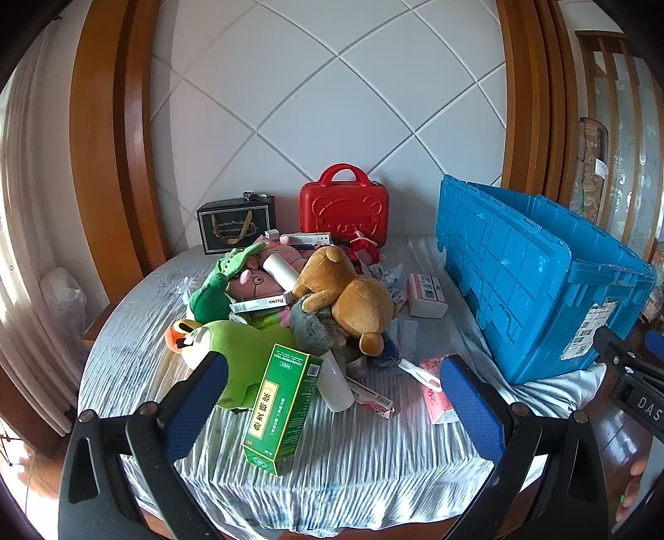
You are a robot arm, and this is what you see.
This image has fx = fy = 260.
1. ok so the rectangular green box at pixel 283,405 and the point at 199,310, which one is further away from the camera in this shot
I'd go with the point at 199,310.
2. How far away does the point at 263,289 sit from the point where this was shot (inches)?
It's 21in away.
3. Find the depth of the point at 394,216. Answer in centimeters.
About 100cm.
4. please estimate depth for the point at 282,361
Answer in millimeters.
The point at 282,361 sits about 310mm away.
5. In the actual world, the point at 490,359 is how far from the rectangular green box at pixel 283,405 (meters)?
Just about 0.40m.
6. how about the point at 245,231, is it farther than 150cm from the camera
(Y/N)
N
